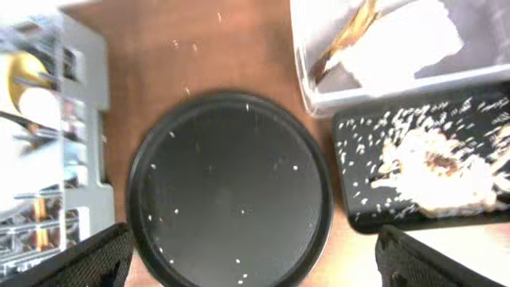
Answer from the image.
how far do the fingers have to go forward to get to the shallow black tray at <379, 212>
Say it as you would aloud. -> twenty-five centimetres
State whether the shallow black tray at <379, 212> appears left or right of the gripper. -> right
